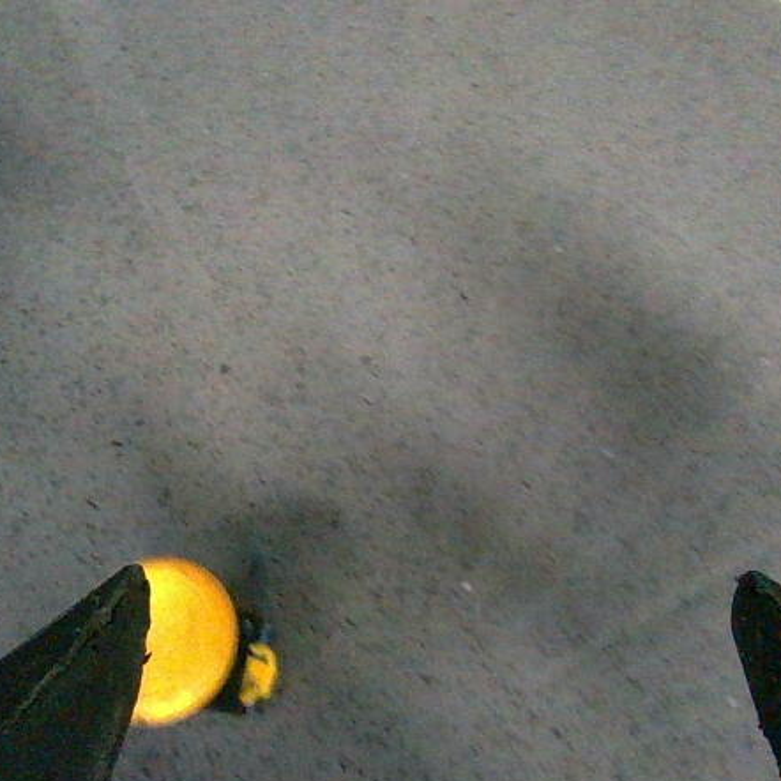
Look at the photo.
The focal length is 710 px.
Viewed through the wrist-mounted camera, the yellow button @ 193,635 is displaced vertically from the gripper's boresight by 6 centimeters down.
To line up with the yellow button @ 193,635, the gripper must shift left.
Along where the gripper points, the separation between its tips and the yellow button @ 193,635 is 5 centimeters.
